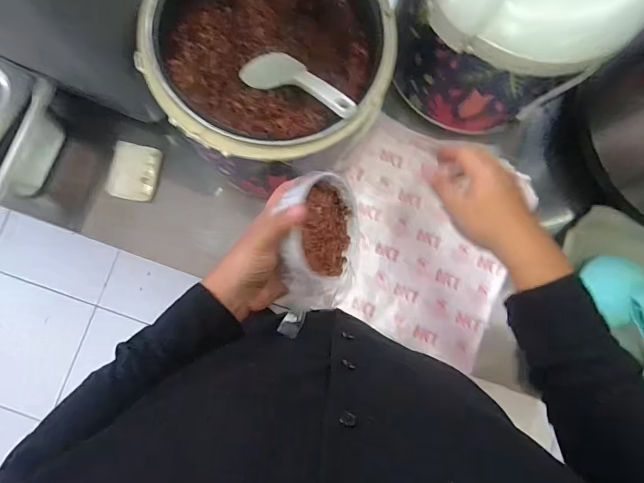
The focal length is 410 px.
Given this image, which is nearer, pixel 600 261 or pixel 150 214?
pixel 600 261

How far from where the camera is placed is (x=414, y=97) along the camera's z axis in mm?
574

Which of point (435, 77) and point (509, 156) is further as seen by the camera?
point (509, 156)

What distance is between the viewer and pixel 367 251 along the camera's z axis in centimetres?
58.1

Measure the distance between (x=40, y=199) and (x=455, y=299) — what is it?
2.011 feet

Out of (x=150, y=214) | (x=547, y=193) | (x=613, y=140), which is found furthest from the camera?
(x=150, y=214)

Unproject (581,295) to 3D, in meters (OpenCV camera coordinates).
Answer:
(0.220, 0.046, 0.354)

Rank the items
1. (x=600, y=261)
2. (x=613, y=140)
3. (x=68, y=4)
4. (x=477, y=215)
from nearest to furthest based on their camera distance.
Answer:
(x=477, y=215), (x=68, y=4), (x=600, y=261), (x=613, y=140)

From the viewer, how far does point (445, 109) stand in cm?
53.7

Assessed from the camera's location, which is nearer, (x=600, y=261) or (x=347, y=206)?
(x=347, y=206)

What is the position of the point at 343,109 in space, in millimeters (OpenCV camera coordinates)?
(21, -128, 399)

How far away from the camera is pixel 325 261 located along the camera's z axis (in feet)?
1.275

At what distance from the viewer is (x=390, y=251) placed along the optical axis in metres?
0.587

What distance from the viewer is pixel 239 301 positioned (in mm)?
376

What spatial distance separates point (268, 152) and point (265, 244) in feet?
0.342

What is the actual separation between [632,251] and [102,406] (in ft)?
2.245

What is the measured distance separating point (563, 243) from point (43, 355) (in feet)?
5.651

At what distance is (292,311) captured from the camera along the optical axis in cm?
39.4

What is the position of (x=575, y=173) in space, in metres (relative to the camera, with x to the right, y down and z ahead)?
(0.380, -0.102, 0.626)

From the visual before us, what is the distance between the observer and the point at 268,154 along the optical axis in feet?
1.348

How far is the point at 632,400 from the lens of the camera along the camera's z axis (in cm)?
32.4

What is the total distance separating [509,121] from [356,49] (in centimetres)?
23.6

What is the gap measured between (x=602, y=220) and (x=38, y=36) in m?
0.764
